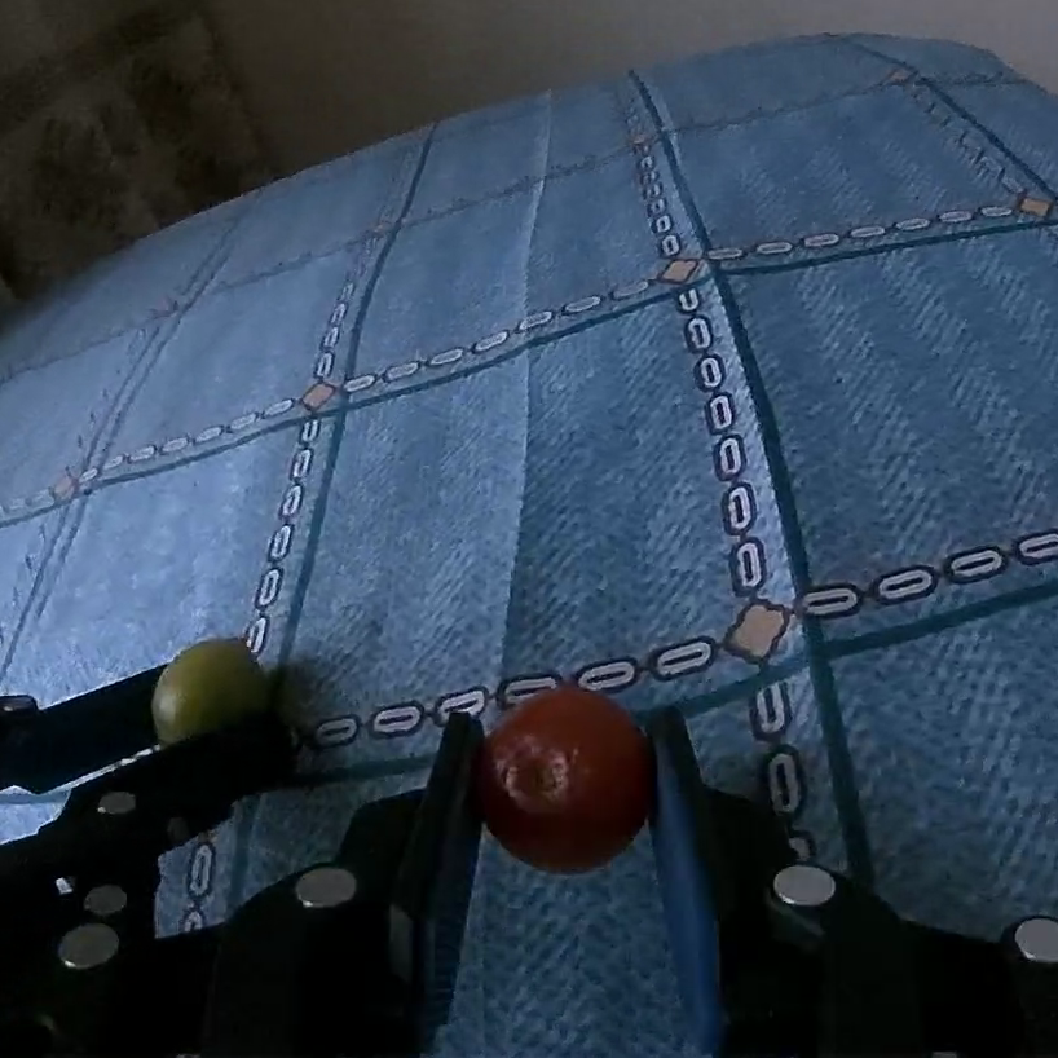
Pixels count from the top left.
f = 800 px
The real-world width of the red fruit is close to 3 cm.
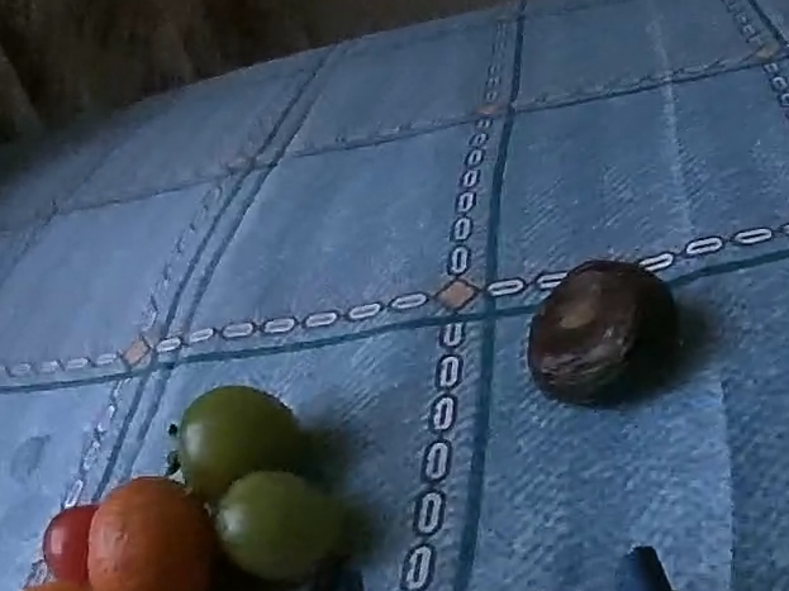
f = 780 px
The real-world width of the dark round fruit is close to 4 cm.
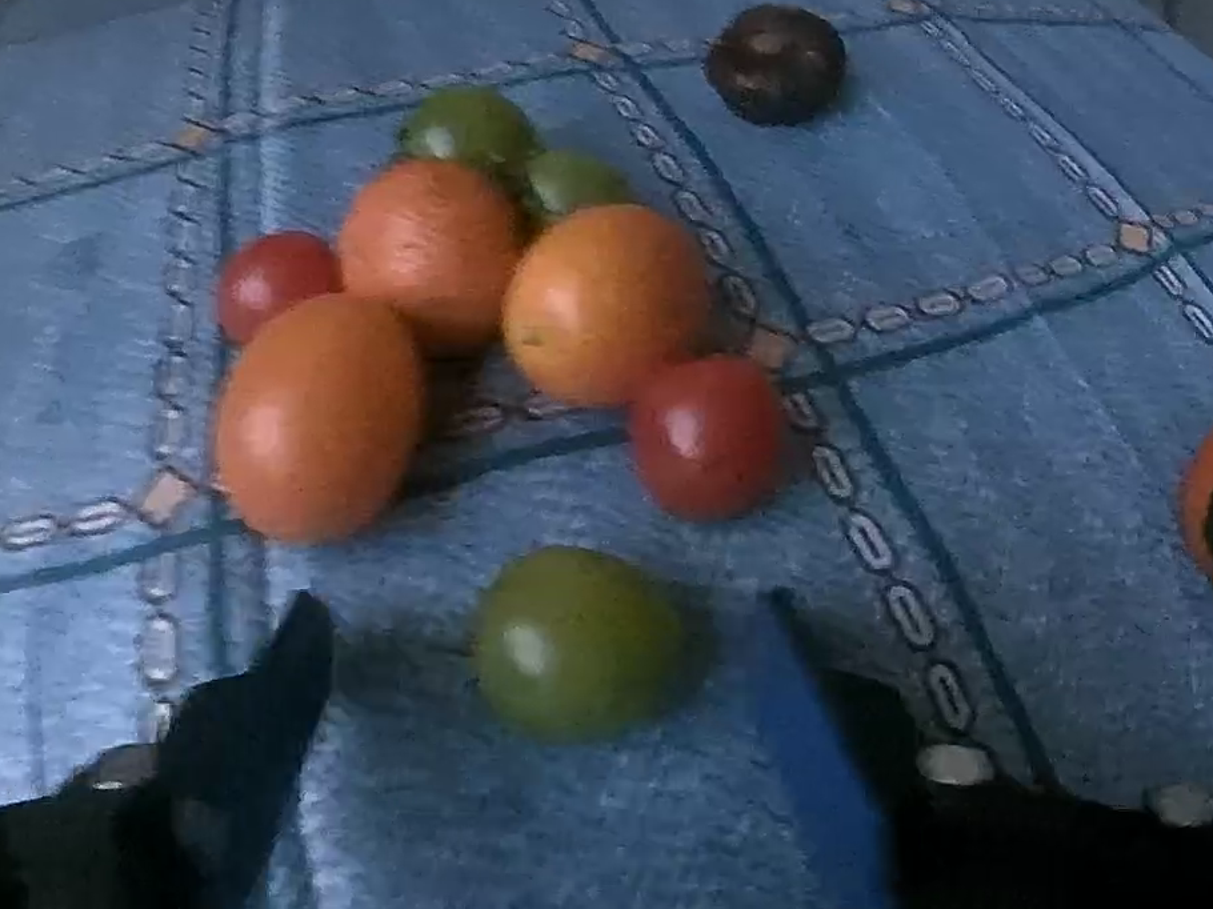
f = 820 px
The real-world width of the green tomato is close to 3 cm.
